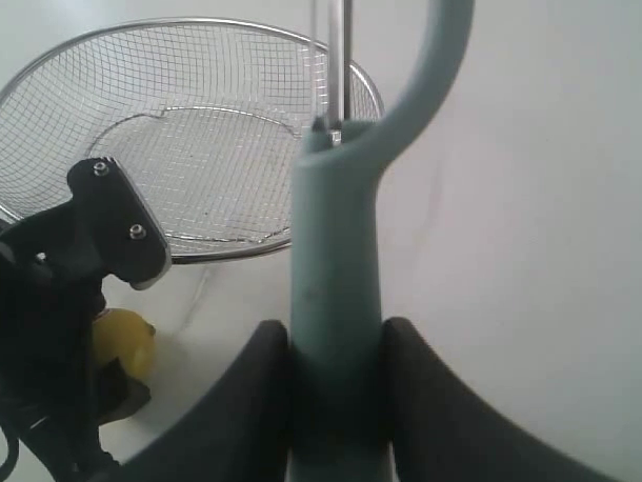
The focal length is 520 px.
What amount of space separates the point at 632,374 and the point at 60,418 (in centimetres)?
30.9

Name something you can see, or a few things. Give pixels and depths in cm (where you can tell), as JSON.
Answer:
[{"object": "peeler", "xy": [333, 255], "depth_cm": 10.2}, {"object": "wire mesh basket", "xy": [201, 249]}]

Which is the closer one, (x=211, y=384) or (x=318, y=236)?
(x=318, y=236)

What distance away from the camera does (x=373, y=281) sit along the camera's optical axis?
105 millimetres

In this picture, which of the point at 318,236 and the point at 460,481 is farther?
the point at 318,236

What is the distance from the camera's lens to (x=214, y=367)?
13.69 inches

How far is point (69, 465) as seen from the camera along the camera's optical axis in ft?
0.784

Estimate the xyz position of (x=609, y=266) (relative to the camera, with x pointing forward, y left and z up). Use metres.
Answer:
(0.345, -0.191, -0.017)

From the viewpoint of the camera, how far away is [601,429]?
0.299m

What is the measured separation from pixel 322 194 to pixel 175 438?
0.050 metres

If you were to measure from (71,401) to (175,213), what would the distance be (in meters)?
0.199

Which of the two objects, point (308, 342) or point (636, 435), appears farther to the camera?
point (636, 435)

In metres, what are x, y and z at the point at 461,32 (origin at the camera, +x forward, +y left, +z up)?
(0.106, -0.029, 0.043)

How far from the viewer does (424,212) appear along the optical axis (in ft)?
1.263

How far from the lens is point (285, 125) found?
440 millimetres

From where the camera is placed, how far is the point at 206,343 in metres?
0.357

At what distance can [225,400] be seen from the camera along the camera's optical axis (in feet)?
0.282

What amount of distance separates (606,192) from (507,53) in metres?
0.155
